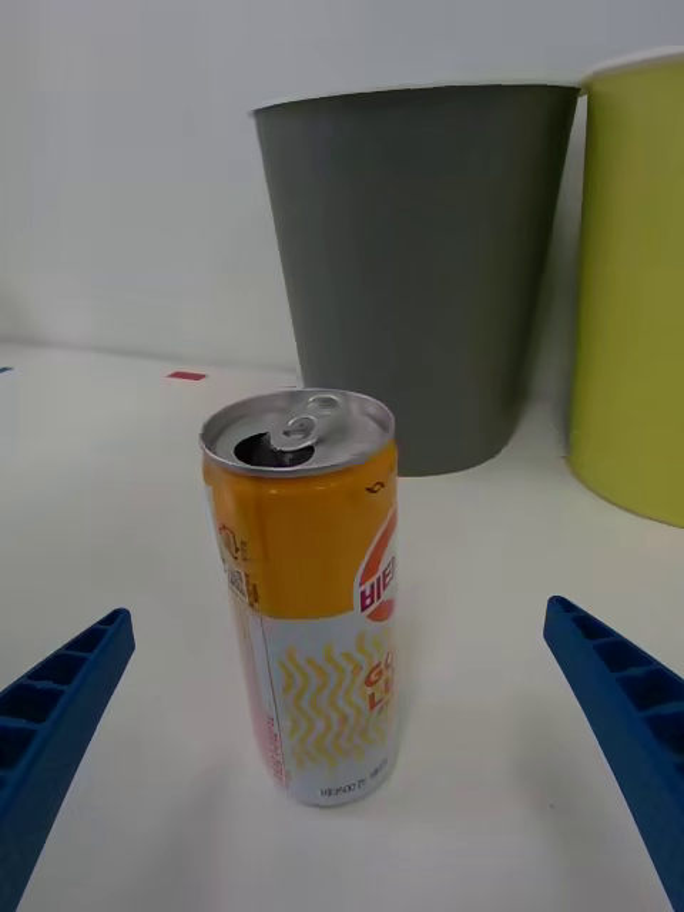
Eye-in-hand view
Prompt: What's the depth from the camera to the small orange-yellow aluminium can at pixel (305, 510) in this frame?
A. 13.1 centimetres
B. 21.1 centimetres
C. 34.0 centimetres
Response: A.

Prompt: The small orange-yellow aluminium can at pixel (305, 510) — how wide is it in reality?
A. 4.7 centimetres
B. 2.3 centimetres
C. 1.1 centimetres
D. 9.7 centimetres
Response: A.

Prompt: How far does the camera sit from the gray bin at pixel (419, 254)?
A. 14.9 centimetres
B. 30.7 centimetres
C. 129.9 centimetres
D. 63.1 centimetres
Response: B.

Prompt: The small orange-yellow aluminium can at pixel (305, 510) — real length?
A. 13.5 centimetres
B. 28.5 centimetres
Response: A.

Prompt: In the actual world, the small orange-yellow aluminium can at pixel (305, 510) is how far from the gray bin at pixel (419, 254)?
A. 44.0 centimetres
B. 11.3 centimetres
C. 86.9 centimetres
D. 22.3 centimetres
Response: D.

